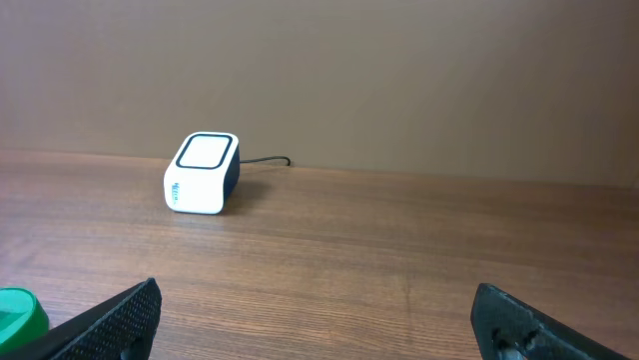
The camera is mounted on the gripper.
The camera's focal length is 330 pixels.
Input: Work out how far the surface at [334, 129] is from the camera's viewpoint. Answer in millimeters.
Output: Approx. 603 millimeters
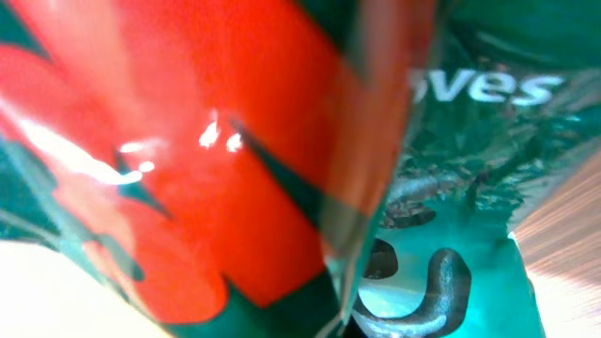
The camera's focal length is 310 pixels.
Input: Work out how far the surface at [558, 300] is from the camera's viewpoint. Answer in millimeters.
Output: Approx. 199 millimeters
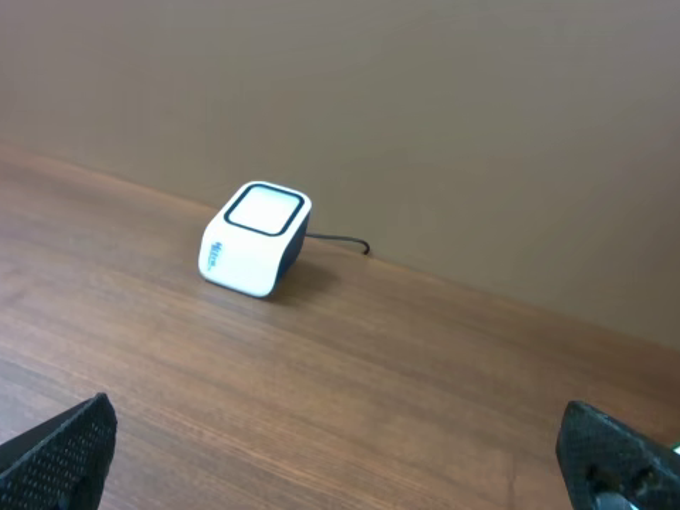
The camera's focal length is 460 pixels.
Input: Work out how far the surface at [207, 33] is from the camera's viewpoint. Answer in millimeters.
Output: Approx. 595 millimeters
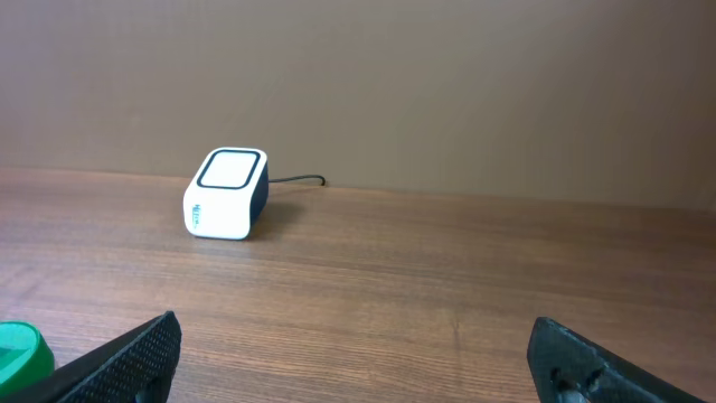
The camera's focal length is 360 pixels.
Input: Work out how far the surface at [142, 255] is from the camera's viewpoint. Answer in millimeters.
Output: Approx. 439 millimeters
